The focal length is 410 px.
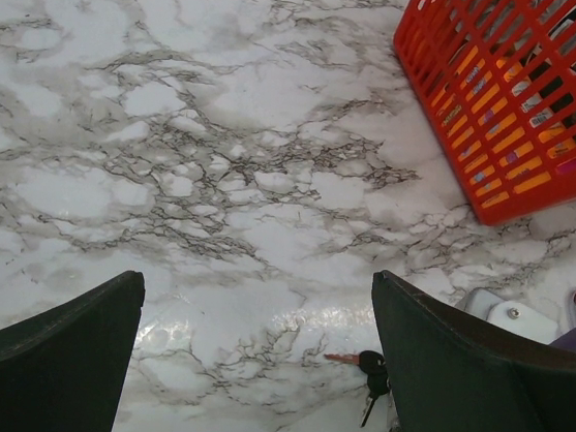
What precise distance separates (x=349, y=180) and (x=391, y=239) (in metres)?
0.074

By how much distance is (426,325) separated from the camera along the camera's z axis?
3.82 inches

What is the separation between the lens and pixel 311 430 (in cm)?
32.7

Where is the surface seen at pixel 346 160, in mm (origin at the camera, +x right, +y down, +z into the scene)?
(62, -58, 434)

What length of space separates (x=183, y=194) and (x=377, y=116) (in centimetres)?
23.9

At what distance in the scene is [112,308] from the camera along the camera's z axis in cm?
11.9

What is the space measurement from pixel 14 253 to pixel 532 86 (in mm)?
443

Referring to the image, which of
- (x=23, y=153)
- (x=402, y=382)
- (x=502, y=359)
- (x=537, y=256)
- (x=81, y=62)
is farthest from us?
(x=537, y=256)

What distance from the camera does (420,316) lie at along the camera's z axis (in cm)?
10.1

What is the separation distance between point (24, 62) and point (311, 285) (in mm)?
348

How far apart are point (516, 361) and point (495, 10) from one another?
14.64 inches

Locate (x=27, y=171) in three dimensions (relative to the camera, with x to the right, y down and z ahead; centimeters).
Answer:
(-22.8, -3.9, 34.5)

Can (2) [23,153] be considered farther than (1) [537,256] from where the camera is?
No

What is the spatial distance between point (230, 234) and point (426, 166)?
0.773 feet

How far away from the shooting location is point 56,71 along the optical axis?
1.270 ft

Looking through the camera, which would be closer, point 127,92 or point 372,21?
point 127,92

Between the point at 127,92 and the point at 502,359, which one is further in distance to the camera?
the point at 127,92

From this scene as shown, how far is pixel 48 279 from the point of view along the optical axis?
1.044 ft

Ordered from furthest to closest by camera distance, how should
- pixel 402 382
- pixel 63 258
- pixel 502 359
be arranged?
pixel 63 258 → pixel 402 382 → pixel 502 359

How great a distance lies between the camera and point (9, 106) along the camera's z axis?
36.2cm

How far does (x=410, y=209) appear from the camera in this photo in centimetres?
43.2

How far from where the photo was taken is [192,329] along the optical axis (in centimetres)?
33.3

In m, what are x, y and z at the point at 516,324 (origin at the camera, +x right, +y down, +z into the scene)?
(0.115, 0.055, 0.205)
